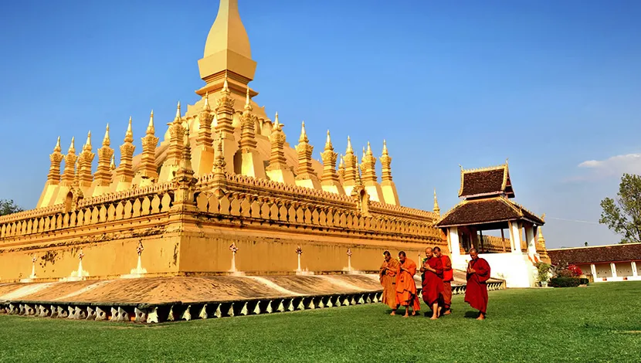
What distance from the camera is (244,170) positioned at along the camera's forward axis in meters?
20.6

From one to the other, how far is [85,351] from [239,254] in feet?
25.4

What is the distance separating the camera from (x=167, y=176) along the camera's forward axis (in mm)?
19891

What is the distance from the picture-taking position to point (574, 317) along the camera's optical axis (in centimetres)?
821

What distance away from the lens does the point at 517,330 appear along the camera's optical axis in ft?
22.1

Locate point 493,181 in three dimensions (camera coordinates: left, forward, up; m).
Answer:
(-9.50, 25.41, -0.02)

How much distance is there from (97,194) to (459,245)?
62.4ft

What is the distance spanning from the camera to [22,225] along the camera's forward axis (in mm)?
18422

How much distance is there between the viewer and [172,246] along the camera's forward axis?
11.7 m

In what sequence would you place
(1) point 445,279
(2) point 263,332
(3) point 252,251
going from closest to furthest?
(2) point 263,332 → (1) point 445,279 → (3) point 252,251

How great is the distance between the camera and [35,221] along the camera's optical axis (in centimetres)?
1783

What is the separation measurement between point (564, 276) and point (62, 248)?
22909mm

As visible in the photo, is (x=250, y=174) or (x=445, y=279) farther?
(x=250, y=174)

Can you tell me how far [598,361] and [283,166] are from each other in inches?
718

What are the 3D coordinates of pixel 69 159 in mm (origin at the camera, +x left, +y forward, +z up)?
(14524, 26750, 1276)

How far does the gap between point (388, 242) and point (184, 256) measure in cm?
1103

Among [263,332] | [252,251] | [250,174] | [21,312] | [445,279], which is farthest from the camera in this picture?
[250,174]

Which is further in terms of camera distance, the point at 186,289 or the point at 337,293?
the point at 337,293

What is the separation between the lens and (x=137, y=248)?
41.2 feet

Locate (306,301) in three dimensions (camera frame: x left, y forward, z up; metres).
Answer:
(0.34, 11.54, -3.00)

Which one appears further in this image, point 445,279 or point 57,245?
point 57,245

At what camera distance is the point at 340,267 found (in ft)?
56.9

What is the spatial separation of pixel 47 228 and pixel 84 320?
9309mm
